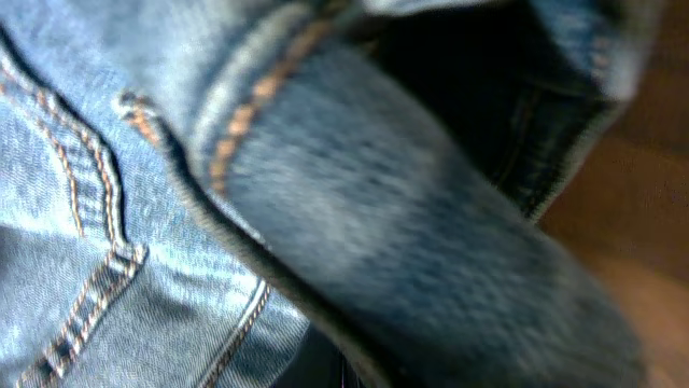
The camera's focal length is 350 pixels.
How much distance separates the camera from the point at [319, 337]? Use cm. Format: JSON
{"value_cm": 6.8}
Please tell me the depth of the point at [87, 250] as seen from the camera. Use cm. Format: JSON
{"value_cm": 15.1}
What's the camera's distance to the point at [72, 152]? Use cm. Format: JSON
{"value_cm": 14.3}
The point at [72, 152] and the point at [319, 337]: distance? Use cm. Format: JSON
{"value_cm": 13.8}
Estimate the distance between the camera and the point at [106, 271]. Use cm. Format: JSON
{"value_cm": 15.0}
distance from camera to the point at [46, 276]? Use cm. Format: JSON
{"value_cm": 15.8}
What distance separates the point at [87, 250] from the point at [46, 276]? Use cm. Format: JSON
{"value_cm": 2.8}
Range to the point at [24, 83]? Use cm. Format: JSON
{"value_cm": 13.7}
